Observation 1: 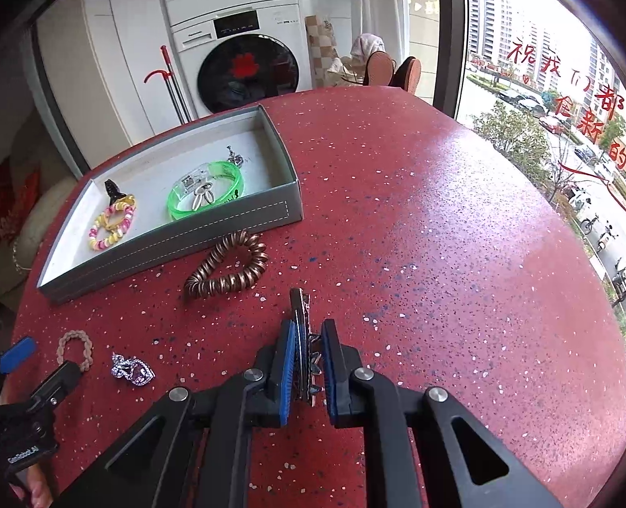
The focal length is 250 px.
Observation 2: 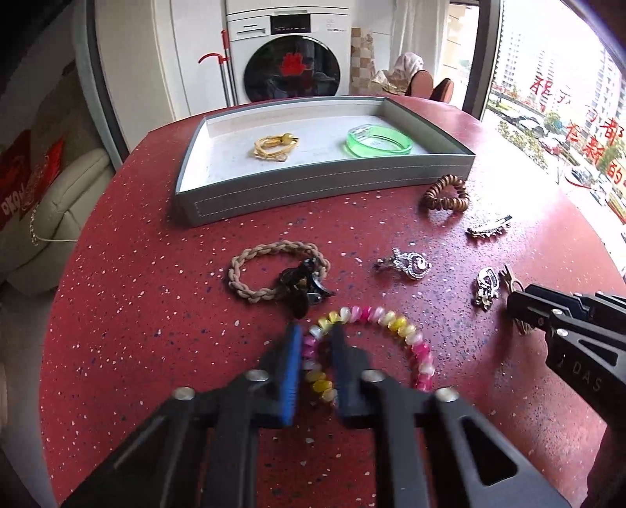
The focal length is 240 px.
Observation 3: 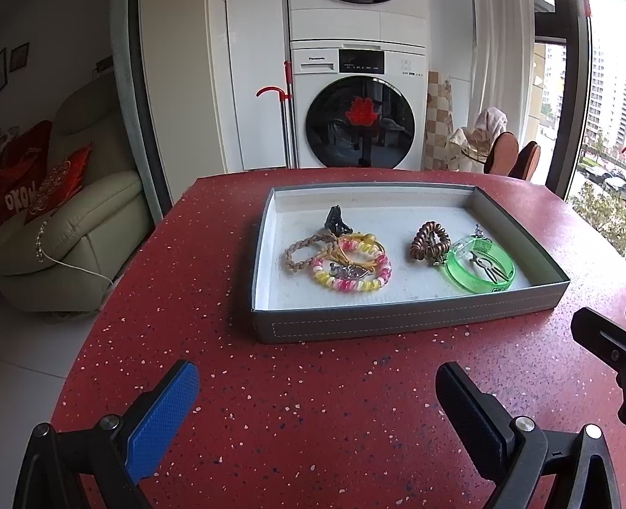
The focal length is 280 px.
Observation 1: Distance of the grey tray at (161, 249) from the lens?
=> Looking through the camera, the grey tray at (161, 249) is about 16.1 cm away.
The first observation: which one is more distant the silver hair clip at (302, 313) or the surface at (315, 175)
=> In terms of distance to the camera, between the silver hair clip at (302, 313) and the surface at (315, 175) the larger belongs to the surface at (315, 175).
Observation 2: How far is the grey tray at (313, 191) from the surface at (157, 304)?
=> The grey tray at (313, 191) and the surface at (157, 304) sit about 15.0 cm from each other.
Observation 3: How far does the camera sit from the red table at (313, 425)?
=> By my estimate, the red table at (313, 425) is 15.2 cm from the camera.
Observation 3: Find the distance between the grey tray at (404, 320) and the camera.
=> The picture puts the grey tray at (404, 320) at a depth of 19.5 cm.
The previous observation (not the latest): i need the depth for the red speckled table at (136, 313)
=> The distance between the camera and the red speckled table at (136, 313) comes out to 13.9 cm.
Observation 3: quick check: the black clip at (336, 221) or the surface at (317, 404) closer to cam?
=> Of the two, the black clip at (336, 221) and the surface at (317, 404), the one nearest the camera is the surface at (317, 404).
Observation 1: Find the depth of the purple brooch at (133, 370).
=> The camera is separated from the purple brooch at (133, 370) by 11.3 cm.
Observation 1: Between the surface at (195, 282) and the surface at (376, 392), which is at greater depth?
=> Between the surface at (195, 282) and the surface at (376, 392), the more distant from the lens is the surface at (195, 282).
